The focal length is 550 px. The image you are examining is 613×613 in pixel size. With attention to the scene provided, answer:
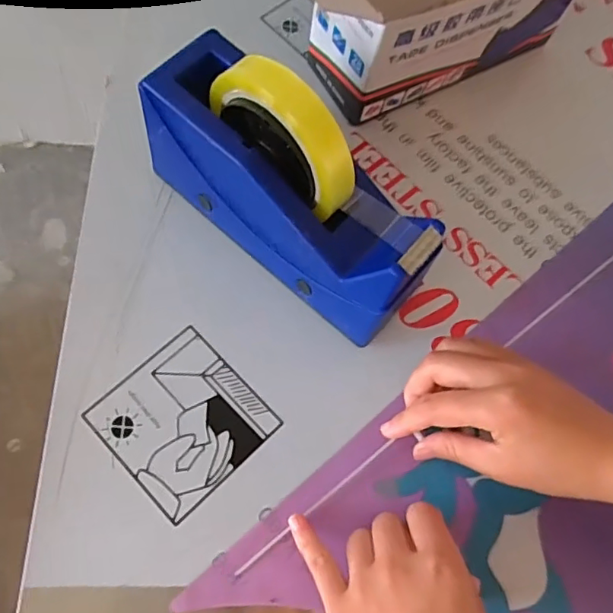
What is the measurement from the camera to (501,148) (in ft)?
1.486

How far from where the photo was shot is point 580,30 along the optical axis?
1.677ft

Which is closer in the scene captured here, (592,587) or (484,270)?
(592,587)

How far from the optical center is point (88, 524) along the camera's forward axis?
328 mm

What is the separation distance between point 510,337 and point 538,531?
128 millimetres

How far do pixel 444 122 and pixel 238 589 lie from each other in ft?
1.246

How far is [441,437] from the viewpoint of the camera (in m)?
0.347

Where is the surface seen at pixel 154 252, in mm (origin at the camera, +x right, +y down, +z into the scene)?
(-108, -39, 392)

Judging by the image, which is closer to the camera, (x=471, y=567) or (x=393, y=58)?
(x=471, y=567)

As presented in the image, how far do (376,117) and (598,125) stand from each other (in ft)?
0.646

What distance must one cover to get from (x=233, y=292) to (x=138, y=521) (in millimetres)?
158

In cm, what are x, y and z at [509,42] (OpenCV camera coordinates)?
(16.8, -21.8, 45.7)

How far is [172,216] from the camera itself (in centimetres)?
40.3

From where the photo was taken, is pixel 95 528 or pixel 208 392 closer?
pixel 95 528

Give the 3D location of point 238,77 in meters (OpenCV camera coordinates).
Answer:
(-0.038, -0.127, 0.305)

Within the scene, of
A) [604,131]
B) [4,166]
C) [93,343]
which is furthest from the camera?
[4,166]

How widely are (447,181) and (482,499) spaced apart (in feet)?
0.788

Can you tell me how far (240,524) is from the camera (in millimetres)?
341

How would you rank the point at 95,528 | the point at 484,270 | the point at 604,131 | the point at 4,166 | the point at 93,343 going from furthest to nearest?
the point at 4,166
the point at 604,131
the point at 484,270
the point at 93,343
the point at 95,528

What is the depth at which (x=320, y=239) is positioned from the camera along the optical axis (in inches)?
12.92

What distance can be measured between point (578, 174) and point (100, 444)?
0.418m

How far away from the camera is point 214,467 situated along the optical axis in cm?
35.2

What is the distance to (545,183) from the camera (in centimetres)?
44.9
